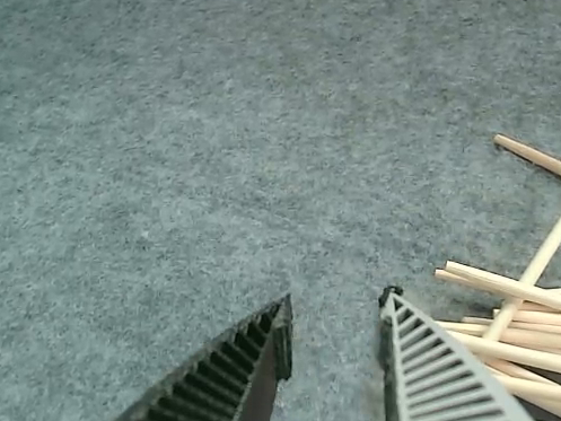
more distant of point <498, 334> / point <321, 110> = point <321, 110>
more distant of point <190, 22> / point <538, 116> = point <190, 22>
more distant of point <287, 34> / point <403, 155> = point <287, 34>
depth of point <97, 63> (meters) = 0.300
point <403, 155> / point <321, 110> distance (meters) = 0.050
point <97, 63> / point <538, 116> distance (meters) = 0.241
